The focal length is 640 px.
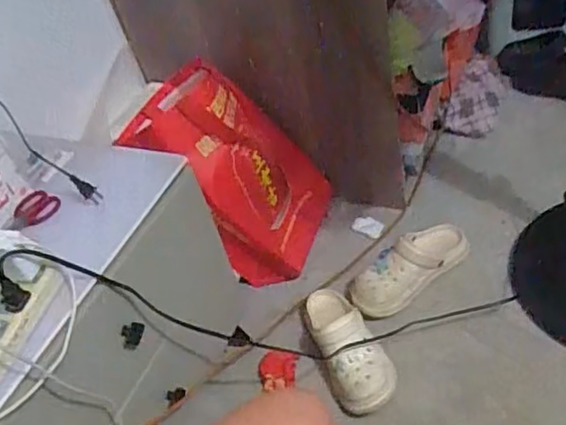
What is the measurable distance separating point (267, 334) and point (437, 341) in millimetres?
306

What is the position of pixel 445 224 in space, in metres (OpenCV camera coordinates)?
(0.327, 0.025, 1.273)

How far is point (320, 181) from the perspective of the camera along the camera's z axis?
1348 millimetres

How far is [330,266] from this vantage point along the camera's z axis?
1.301 metres

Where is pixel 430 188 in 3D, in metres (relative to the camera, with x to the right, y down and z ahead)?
(0.328, -0.053, 1.408)

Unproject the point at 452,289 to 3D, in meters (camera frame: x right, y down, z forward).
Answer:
(0.312, 0.141, 1.159)

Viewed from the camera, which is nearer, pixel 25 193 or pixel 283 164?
pixel 25 193

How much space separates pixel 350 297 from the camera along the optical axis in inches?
47.00

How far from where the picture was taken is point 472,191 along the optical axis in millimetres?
1414

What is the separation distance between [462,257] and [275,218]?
14.51 inches

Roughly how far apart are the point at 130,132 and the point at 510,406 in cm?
84.6

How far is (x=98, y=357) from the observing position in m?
0.812

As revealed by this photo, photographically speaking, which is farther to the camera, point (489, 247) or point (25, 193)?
point (489, 247)

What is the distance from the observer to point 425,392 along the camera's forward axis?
3.477ft

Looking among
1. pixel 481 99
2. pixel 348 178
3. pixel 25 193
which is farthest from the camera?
pixel 481 99

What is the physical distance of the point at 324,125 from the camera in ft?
4.100

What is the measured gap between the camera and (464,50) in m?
1.494

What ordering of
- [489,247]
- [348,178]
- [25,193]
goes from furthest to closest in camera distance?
[348,178] > [489,247] > [25,193]

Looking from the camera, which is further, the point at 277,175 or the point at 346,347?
the point at 277,175

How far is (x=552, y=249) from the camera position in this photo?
1.159 meters

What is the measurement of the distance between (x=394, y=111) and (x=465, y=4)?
1.274 feet

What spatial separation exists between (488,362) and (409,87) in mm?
516

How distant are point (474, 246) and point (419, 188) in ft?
0.719
